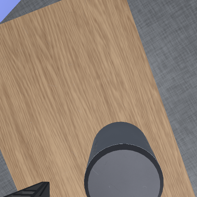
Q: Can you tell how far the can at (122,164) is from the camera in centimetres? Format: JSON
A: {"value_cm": 23.6}
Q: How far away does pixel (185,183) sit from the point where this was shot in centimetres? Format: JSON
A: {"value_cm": 34.8}
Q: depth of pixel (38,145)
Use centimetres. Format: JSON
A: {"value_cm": 35.3}
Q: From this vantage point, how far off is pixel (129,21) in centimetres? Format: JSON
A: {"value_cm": 32.8}
